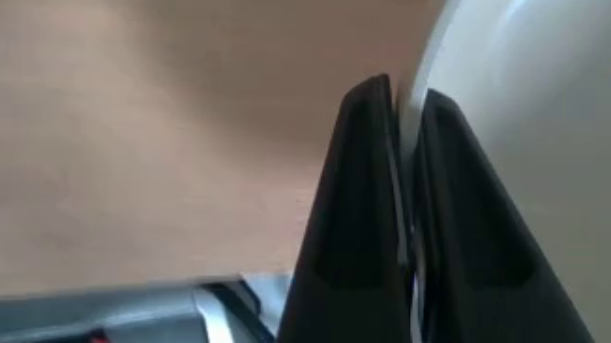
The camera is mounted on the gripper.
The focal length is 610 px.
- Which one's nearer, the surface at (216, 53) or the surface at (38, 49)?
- the surface at (38, 49)
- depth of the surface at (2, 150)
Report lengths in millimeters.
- 127 millimetres
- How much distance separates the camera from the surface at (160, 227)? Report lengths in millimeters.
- 150 millimetres
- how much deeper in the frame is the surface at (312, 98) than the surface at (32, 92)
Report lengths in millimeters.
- 37 millimetres
